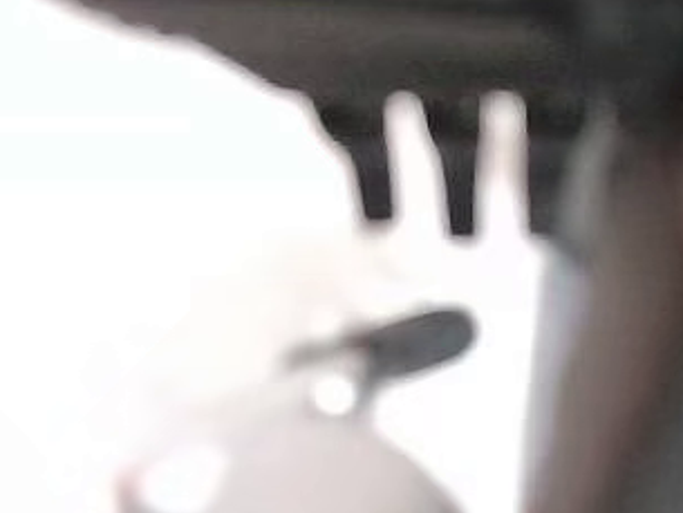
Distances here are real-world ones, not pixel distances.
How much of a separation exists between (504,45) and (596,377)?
0.039 m

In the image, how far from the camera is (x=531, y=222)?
13.3cm

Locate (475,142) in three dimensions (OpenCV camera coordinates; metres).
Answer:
(0.029, -0.025, 0.147)

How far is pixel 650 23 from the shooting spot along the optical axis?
54 mm

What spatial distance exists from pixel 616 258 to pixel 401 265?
52.9cm

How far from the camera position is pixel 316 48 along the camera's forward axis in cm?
7.3

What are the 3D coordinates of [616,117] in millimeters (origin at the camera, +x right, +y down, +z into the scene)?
(28, -15, 68)

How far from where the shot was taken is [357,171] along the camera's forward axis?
164mm

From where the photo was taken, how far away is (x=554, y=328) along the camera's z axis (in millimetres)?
87

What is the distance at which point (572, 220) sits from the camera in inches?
4.01

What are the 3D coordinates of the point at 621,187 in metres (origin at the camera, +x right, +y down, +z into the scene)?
(0.030, -0.008, 0.070)

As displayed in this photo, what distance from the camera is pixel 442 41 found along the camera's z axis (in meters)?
0.065

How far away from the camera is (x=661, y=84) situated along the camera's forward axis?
6.1 centimetres

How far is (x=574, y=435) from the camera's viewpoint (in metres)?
0.084
